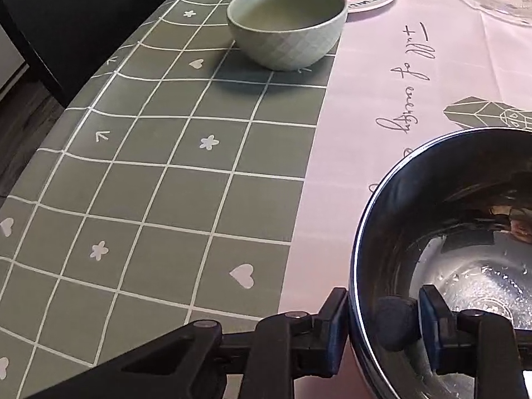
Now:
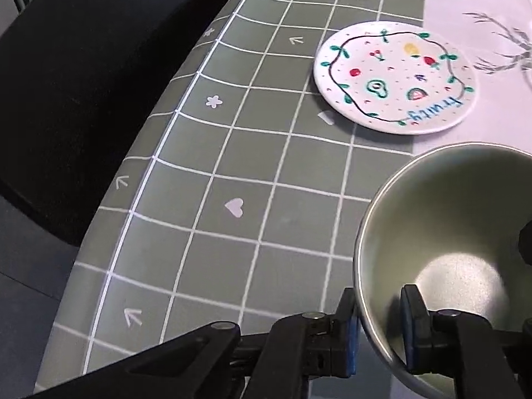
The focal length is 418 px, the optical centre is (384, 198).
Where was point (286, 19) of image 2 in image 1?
out of view
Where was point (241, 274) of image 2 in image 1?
[194, 98]
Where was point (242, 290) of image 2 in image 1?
[192, 107]
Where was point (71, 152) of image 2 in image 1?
[75, 36]
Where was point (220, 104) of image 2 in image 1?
[194, 14]
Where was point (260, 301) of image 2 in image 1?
[205, 111]
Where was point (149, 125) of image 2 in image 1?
[138, 29]
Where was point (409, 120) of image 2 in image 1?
hidden
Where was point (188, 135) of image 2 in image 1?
[167, 31]
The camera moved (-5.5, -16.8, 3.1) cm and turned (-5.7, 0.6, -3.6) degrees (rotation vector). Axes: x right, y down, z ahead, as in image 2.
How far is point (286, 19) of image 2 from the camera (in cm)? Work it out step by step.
Same point in image 1: out of view, so can't triangulate
Estimated depth ≈ 40.0 cm
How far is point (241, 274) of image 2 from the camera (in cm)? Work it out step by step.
Same point in image 1: (194, 98)
Lens distortion: too large to triangulate
Estimated depth ≈ 25.8 cm
